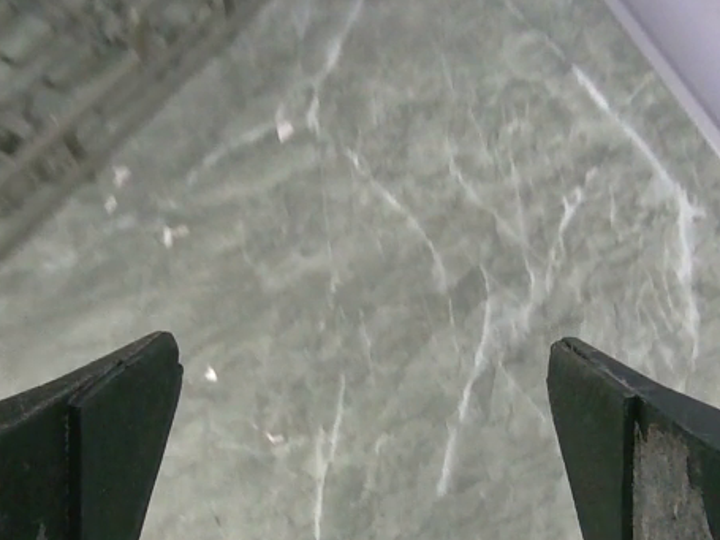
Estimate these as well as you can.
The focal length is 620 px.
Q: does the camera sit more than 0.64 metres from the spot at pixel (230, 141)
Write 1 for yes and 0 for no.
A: 0
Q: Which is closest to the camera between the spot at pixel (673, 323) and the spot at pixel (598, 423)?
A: It looks like the spot at pixel (598, 423) is nearer.
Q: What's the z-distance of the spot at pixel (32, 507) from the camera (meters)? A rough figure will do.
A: That's 0.09 metres.
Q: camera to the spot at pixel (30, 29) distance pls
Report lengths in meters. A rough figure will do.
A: Looks like 0.33 metres.
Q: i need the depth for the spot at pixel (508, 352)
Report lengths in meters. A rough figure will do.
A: Somewhere near 0.25 metres.
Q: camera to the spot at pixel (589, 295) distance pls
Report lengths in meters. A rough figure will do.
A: Approximately 0.26 metres.
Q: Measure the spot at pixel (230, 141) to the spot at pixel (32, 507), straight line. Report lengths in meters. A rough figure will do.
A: Looks like 0.23 metres.
